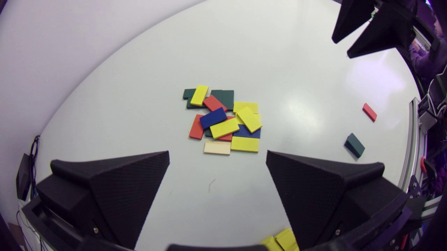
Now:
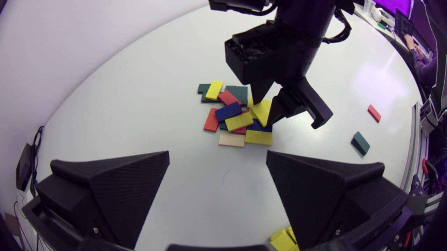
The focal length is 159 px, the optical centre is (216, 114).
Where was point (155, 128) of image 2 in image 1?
[142, 137]
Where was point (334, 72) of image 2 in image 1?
[326, 70]
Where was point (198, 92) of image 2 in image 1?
[183, 97]
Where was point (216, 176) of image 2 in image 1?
[202, 185]
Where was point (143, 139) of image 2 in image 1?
[131, 148]
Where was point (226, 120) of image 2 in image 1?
[211, 126]
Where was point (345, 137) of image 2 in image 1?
[338, 140]
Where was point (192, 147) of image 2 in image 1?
[178, 155]
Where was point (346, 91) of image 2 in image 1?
[339, 90]
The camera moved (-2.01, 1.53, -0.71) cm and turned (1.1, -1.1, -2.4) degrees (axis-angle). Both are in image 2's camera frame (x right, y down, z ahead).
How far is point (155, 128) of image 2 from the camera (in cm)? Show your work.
Match in image 1: (142, 137)
Lens distortion: too large to triangulate
Estimated depth ~ 27.8 cm
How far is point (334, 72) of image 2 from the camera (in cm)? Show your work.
Match in image 1: (326, 70)
Lens distortion: too large to triangulate
Estimated depth ~ 29.2 cm
